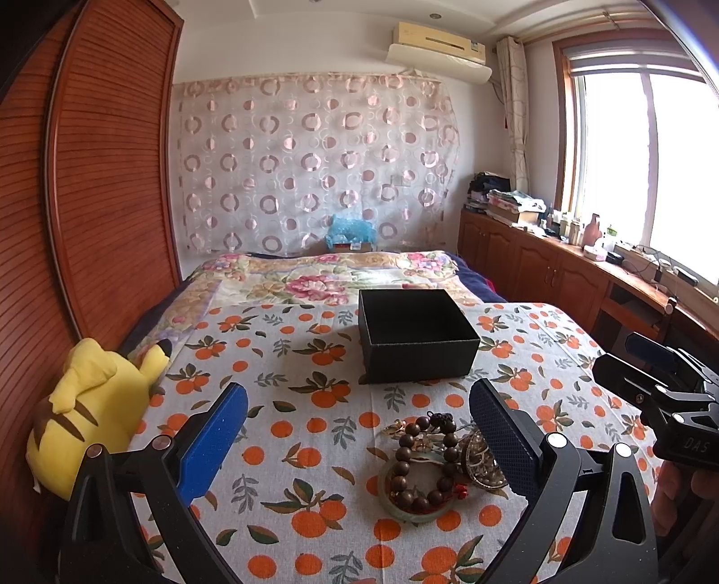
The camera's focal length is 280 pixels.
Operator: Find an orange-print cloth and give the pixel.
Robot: [315, 431]
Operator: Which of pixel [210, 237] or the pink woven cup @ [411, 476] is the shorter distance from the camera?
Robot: Not in frame.
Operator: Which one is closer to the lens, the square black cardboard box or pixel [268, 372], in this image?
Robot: pixel [268, 372]
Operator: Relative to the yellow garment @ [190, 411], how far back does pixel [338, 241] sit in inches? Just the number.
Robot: Not in the image.
